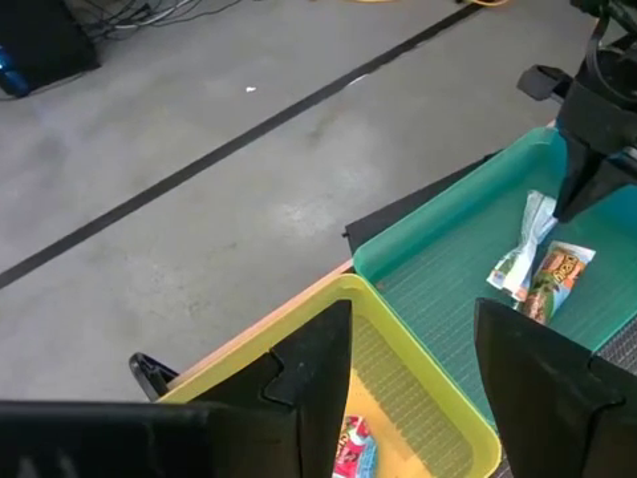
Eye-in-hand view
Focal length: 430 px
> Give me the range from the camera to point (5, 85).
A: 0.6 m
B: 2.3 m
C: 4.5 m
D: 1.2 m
B
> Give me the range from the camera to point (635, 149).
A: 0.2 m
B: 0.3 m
B
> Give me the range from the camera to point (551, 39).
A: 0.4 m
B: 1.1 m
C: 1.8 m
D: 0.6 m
C
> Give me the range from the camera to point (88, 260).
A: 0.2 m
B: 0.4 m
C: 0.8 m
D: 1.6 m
D
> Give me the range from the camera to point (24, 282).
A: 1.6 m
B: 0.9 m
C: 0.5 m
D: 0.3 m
A
